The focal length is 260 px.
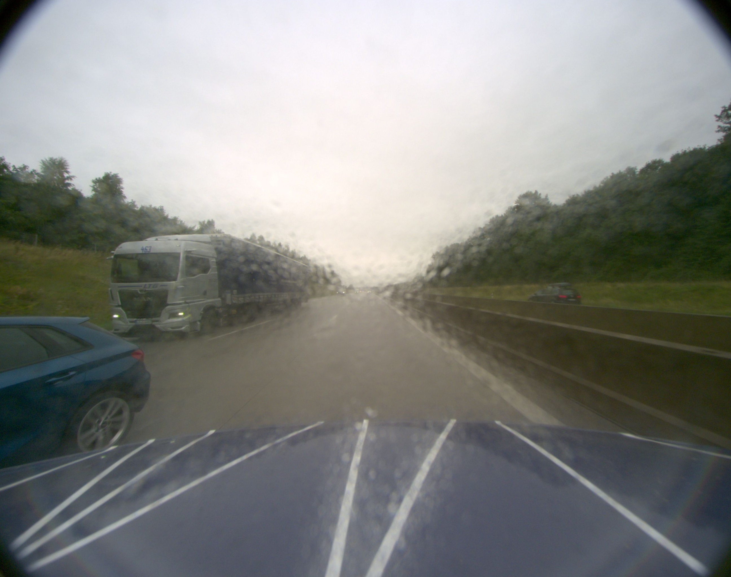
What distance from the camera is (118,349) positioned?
2807 millimetres

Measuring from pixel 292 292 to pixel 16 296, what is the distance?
13968mm

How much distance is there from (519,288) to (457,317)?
47908 mm

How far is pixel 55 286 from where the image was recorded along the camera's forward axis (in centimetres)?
1638

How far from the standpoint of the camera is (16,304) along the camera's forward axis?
12862 mm

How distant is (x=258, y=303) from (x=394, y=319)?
7.36 meters

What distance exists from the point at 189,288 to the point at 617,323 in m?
12.0

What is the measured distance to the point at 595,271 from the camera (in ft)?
145

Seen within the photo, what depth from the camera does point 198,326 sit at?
30.0 ft

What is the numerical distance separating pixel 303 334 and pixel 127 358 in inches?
273

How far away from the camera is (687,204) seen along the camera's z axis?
35339mm

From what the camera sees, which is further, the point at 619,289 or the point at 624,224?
the point at 624,224

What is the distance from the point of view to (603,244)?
43.2m

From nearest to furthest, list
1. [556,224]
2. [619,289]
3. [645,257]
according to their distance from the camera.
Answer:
[619,289]
[645,257]
[556,224]

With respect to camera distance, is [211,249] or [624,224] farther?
[624,224]

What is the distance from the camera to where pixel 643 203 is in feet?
134

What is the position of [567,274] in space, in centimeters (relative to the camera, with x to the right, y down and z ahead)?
(3865, -331, 4957)

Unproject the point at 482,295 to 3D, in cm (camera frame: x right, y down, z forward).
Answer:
(2188, 78, 4848)

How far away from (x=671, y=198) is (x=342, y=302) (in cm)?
5000

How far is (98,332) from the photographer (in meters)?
2.75

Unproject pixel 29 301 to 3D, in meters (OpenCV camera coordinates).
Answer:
(-18.21, 0.52, 13.85)

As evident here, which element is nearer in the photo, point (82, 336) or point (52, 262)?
point (82, 336)

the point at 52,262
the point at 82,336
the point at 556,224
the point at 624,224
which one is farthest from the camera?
the point at 556,224
